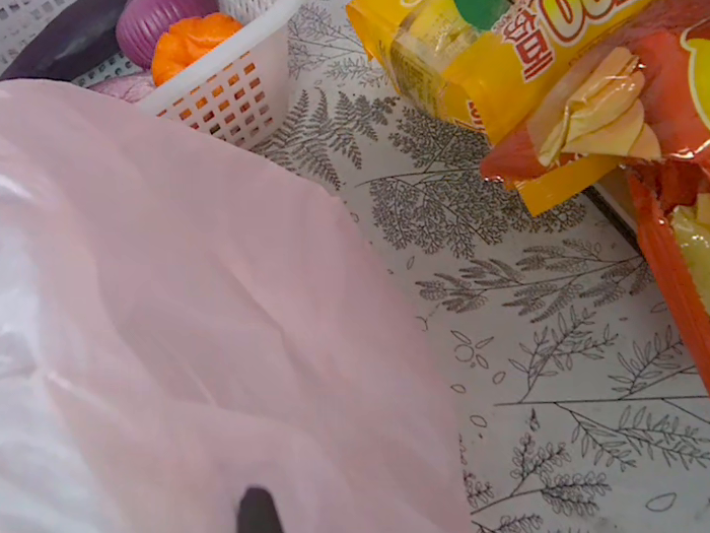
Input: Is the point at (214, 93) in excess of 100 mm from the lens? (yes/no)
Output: Yes
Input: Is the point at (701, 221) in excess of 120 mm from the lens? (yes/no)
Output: Yes
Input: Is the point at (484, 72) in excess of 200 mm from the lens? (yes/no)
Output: Yes
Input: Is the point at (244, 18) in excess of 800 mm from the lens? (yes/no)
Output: No
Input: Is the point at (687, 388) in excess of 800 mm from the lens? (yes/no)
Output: No
